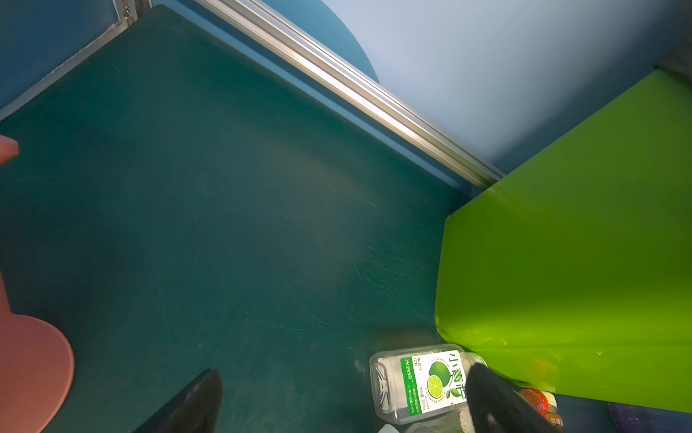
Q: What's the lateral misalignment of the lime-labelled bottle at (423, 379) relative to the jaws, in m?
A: Right by 0.093 m
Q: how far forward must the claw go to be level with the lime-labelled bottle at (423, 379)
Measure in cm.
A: About 11.0 cm
